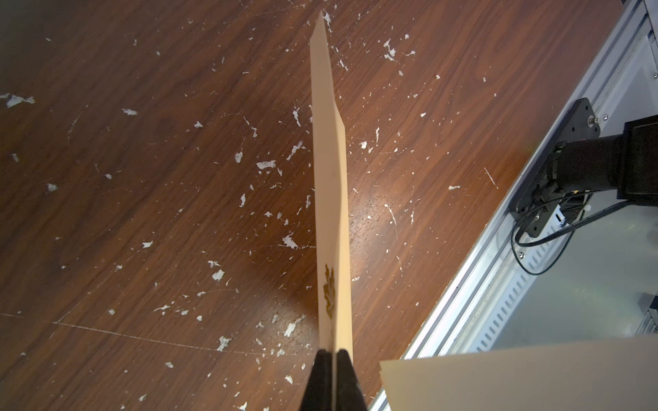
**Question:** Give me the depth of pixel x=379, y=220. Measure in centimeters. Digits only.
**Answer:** 25.3

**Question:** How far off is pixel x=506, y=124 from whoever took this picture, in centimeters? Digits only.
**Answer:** 30.4

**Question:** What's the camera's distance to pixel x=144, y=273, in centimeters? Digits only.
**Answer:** 18.3

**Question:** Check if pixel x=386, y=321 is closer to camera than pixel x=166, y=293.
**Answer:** No

